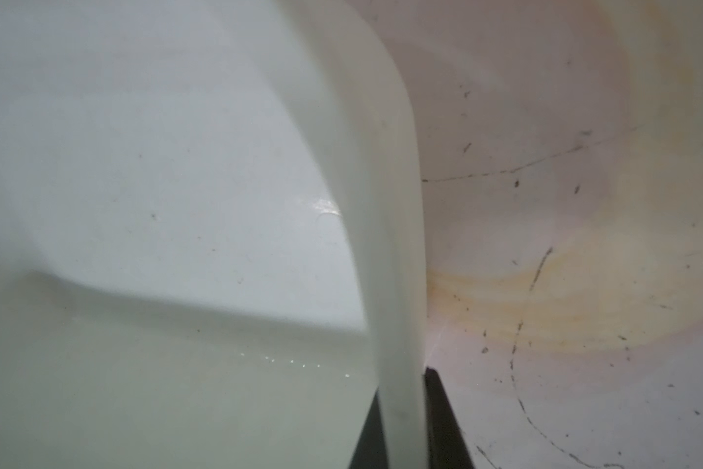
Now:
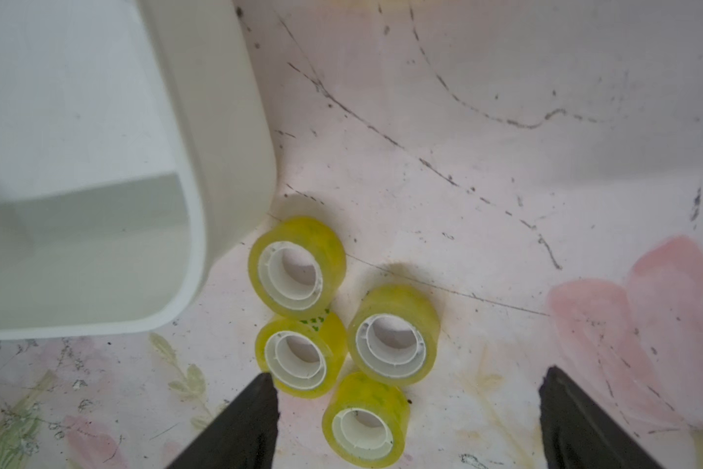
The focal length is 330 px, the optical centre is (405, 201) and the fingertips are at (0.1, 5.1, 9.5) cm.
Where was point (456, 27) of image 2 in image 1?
[551, 375]
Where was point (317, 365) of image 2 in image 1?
out of view
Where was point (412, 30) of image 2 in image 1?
[509, 360]
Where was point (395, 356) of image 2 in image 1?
out of view
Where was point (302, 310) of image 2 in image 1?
out of view
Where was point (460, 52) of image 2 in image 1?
[548, 393]
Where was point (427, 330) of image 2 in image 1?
out of view
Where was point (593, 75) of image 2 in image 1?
[658, 456]
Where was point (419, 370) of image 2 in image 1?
out of view
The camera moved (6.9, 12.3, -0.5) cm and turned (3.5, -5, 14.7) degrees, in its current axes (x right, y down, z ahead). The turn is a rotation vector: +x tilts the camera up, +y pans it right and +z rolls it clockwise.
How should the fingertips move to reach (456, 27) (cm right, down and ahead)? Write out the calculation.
Match in image 1: (551, 375)
Lens distortion: small
Without the rotation = (551, 375) rotated by (-3.5, 5, -14.7) degrees = (638, 360)
Disparity in y = 360 - 27 = 333 px
Pixels from centre = 360 - 201 = 159 px
Depth = (focal length * move down - pixels from centre * move ahead) / disparity = (330 * 12.3 - 159 * (-0.5)) / 333 = (4059 - (-79.5)) / 333 = 4138.5 / 333 = 12.4 cm
Right of the camera: about 1.9 cm
Down from the camera: about -6.1 cm
Offset = (right, down, depth) - fingertips = (1.9, -6.1, 12.4) - (0.1, 5.1, 9.5) = (1.8, -11.2, 2.9) cm
Between the fingers? no
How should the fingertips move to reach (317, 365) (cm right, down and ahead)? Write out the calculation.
Match in image 1: out of view, so can't triangulate
Depth: about 19.1 cm
Right of the camera: about -5.1 cm
Down from the camera: about 8.8 cm
Offset = (right, down, depth) - fingertips = (-5.1, 8.8, 19.1) - (0.1, 5.1, 9.5) = (-5.2, 3.7, 9.6) cm
Between the fingers? no
